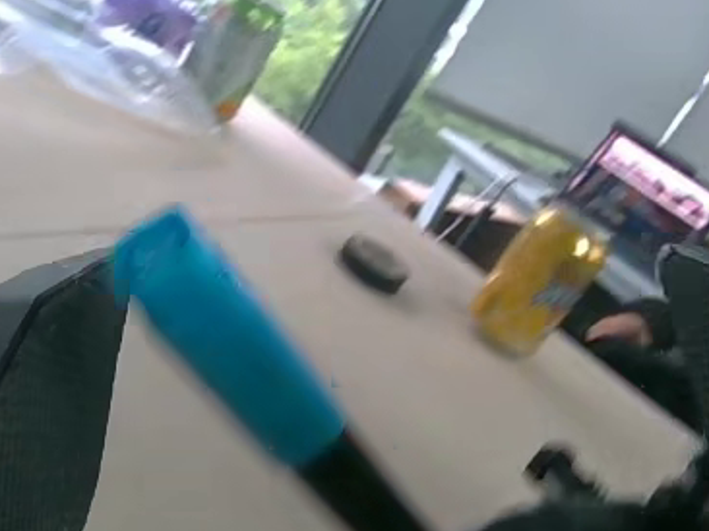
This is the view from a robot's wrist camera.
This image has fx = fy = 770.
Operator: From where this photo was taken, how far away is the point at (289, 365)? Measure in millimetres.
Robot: Around 110 millimetres
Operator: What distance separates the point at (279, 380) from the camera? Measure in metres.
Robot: Around 0.109 metres
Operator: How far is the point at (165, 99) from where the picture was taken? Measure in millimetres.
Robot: Around 544 millimetres
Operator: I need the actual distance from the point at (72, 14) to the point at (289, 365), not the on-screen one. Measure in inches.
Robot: Around 19.2 inches
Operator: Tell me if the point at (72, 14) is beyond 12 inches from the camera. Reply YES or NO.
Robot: YES
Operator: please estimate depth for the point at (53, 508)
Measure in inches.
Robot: Around 2.9 inches
